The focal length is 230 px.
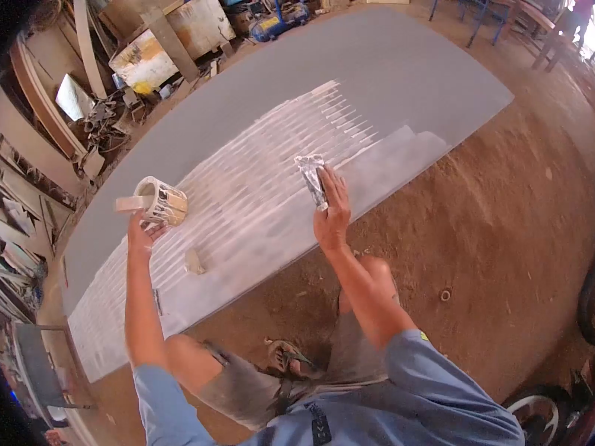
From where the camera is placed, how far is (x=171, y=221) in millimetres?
537

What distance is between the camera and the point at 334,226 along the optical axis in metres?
0.426

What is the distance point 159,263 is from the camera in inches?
22.27

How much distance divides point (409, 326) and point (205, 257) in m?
0.482

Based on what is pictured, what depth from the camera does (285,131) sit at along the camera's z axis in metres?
0.568

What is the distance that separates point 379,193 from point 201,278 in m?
0.475

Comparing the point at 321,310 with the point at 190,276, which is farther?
the point at 321,310

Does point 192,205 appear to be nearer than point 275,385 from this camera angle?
No

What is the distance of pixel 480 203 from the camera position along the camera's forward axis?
70.3 cm

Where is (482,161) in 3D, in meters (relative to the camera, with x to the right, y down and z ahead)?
(0.817, -0.272, 0.738)

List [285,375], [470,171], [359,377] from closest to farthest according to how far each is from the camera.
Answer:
[359,377]
[285,375]
[470,171]

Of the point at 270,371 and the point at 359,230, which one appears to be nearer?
the point at 270,371

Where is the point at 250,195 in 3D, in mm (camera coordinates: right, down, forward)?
(-117, -67, 555)

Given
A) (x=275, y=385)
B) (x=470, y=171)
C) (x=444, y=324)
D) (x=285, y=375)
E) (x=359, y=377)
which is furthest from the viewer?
(x=470, y=171)

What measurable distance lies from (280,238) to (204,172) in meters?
0.299

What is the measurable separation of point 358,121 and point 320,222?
30.3 cm

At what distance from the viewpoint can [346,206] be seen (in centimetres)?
43.3

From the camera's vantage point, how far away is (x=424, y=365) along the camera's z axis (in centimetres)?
24.3

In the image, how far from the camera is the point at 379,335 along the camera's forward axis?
0.340 m

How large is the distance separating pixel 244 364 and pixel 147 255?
0.362 meters

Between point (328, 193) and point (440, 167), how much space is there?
0.630m

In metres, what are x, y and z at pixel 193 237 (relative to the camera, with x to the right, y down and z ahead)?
(-0.278, 0.040, 0.560)

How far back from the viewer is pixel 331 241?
429 millimetres
